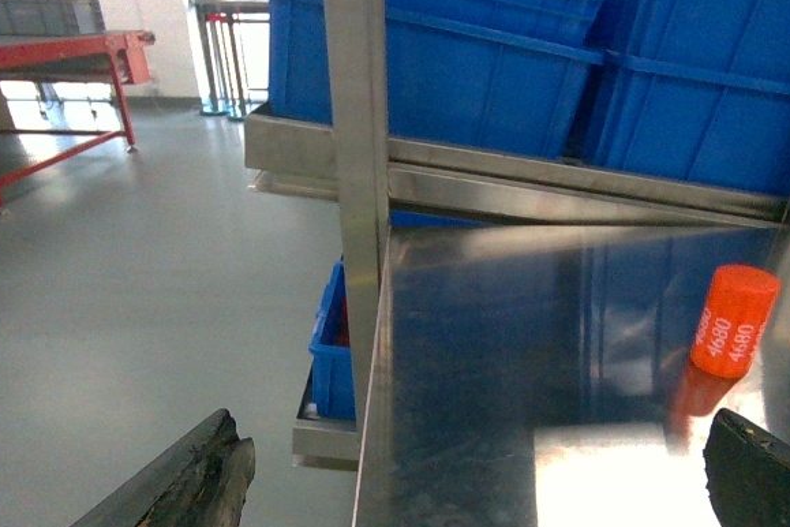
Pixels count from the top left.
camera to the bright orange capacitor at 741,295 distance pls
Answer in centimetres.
Approximately 41.8 centimetres

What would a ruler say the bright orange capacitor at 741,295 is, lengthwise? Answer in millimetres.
Approximately 92 millimetres

